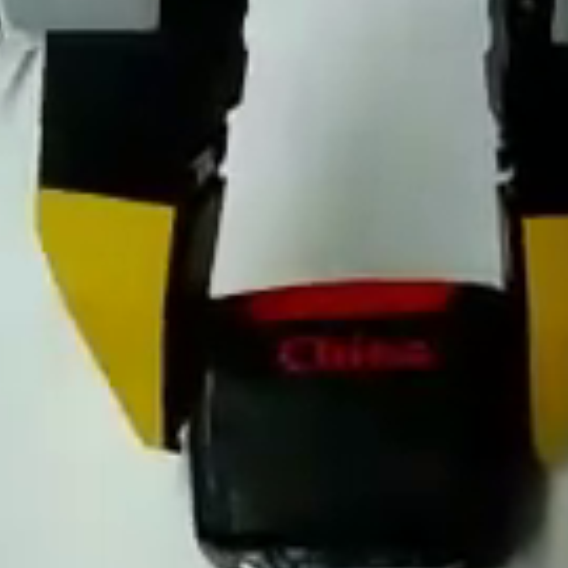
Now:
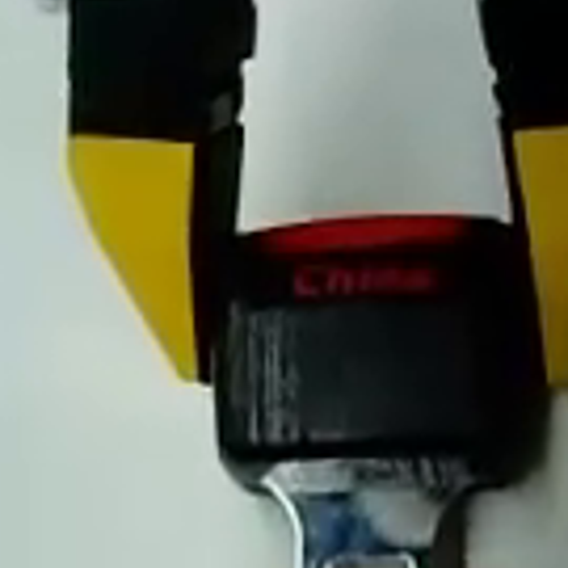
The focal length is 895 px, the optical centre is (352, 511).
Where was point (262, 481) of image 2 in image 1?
moved
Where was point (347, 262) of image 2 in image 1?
moved
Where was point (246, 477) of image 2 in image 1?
moved
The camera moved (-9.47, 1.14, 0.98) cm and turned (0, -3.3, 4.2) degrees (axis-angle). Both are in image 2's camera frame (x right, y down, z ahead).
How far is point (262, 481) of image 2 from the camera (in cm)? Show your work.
Same point in image 1: it moved, so can't triangulate
Estimated depth ≈ 14.5 cm
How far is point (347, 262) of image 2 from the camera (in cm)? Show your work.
Same point in image 1: it moved, so can't triangulate
Estimated depth ≈ 14.2 cm
